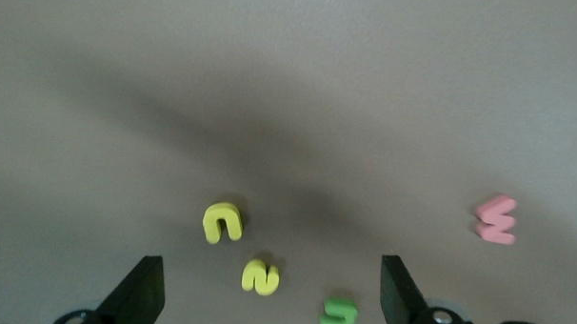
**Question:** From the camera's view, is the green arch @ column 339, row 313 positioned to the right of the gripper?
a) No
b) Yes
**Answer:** b

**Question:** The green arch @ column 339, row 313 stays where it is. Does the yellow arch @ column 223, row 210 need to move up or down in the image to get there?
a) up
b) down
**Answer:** b

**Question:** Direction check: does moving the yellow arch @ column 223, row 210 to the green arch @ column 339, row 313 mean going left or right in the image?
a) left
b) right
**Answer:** b

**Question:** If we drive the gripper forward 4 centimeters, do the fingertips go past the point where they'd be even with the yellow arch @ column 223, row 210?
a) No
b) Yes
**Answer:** a

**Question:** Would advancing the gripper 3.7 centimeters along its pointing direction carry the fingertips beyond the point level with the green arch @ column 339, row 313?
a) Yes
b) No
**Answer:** b

